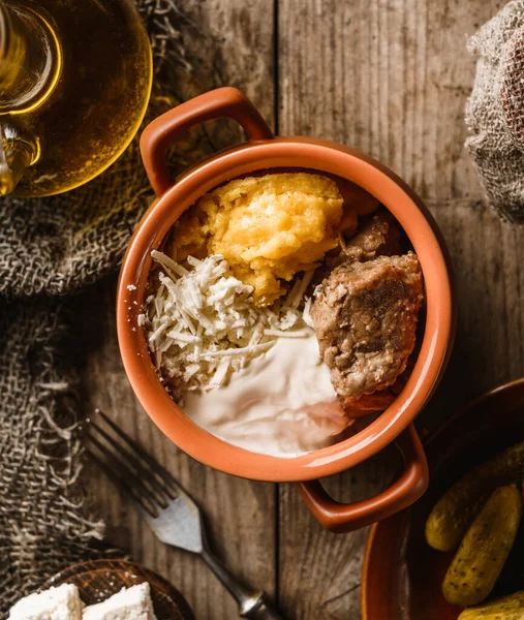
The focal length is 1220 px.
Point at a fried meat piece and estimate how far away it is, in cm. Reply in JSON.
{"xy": [369, 322], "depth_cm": 44.7}
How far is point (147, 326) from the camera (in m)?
0.467
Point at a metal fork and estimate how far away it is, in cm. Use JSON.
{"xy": [166, 508], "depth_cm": 53.5}
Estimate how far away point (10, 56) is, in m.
0.447
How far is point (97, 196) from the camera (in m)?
0.518
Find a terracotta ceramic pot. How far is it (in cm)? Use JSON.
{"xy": [244, 165], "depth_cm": 45.7}
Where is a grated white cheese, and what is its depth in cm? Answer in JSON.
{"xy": [213, 321], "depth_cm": 46.3}
